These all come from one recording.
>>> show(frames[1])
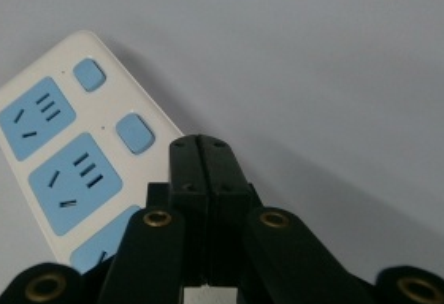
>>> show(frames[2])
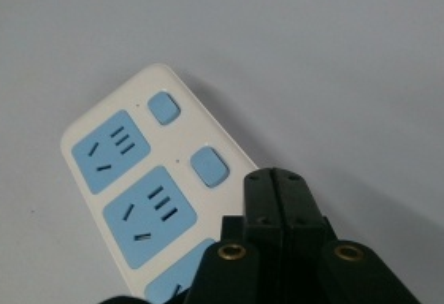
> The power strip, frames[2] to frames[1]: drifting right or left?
Left.
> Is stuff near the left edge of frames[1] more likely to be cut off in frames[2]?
No.
